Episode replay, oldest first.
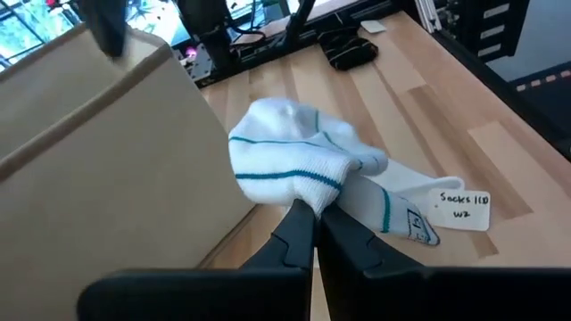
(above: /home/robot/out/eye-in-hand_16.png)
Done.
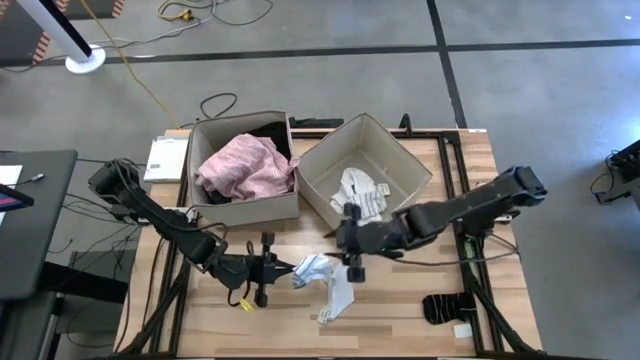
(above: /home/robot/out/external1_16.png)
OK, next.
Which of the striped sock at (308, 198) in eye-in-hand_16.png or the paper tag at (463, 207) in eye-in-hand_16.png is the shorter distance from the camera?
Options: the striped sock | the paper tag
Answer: the striped sock
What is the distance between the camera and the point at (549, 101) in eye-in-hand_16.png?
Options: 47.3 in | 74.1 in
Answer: 47.3 in
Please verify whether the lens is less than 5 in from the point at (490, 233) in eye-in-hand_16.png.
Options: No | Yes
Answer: No
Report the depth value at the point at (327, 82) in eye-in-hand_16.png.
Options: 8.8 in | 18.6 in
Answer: 18.6 in
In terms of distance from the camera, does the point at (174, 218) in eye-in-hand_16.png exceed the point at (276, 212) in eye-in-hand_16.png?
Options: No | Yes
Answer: No
